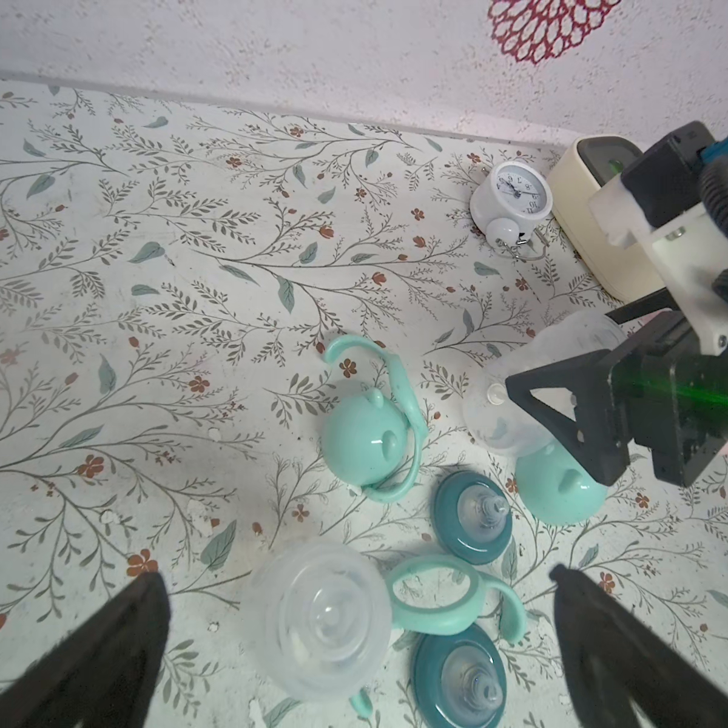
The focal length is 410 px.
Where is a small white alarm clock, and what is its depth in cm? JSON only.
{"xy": [511, 203], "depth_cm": 46.3}
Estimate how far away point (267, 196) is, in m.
0.428
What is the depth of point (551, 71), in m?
0.540
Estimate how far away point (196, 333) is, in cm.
34.7
